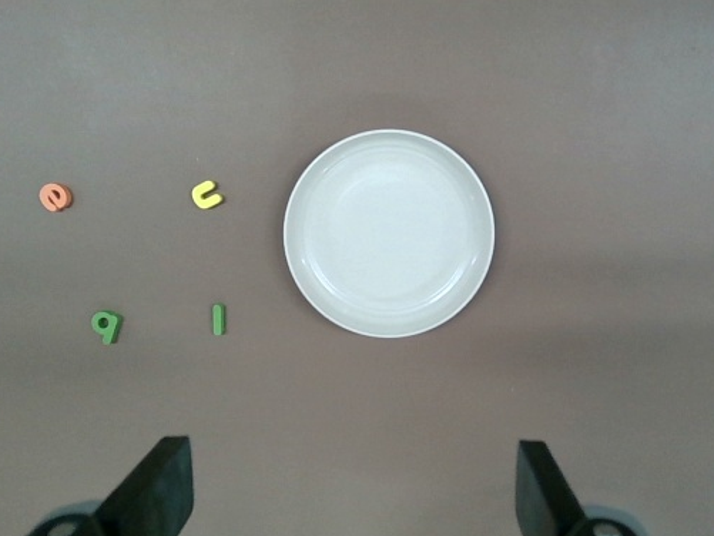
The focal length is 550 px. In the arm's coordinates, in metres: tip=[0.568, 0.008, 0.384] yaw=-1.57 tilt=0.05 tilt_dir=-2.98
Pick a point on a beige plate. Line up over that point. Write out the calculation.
Beige plate: at (389, 233)
Where the gripper would land: (377, 249)
Gap right in the picture ≈ 0.012 m
Gap up in the picture ≈ 0.016 m
Picture right, in the arm's axes = (cos(yaw), sin(yaw)) = (cos(-1.57), sin(-1.57)) = (0.001, -1.000)
Picture up, in the arm's axes = (-sin(yaw), cos(yaw)) = (1.000, 0.001)
Move = gap right × picture right + gap up × picture up = 0.012 × (0.001, -1.000) + 0.016 × (1.000, 0.001) = (0.016, -0.012) m
Target = tip + move = (0.568, 0.008) + (0.016, -0.012) = (0.584, -0.004) m
Length of the move = √(0.016² + (-0.012)²) = 0.02000 m
Lined up before moving (within 0.02 m)? 0.02000 ≥ 0.02, so no
